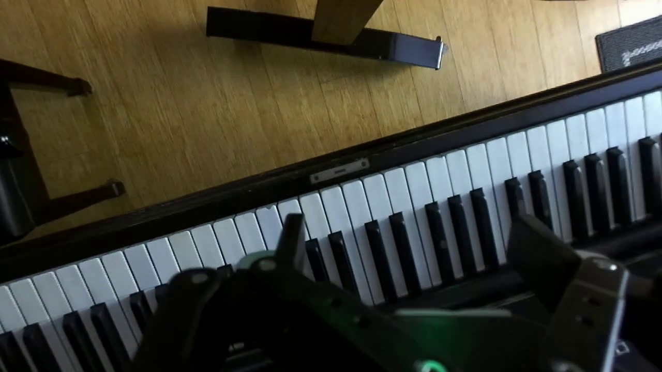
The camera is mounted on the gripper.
| range to the point at (55, 150) | 107.3 cm. |
| dist the point at (327, 170) to the point at (220, 82) | 79.4 cm. |
| the point at (220, 82) distance from viewpoint | 108.9 cm. |
| the point at (238, 111) distance to camera | 110.4 cm. |
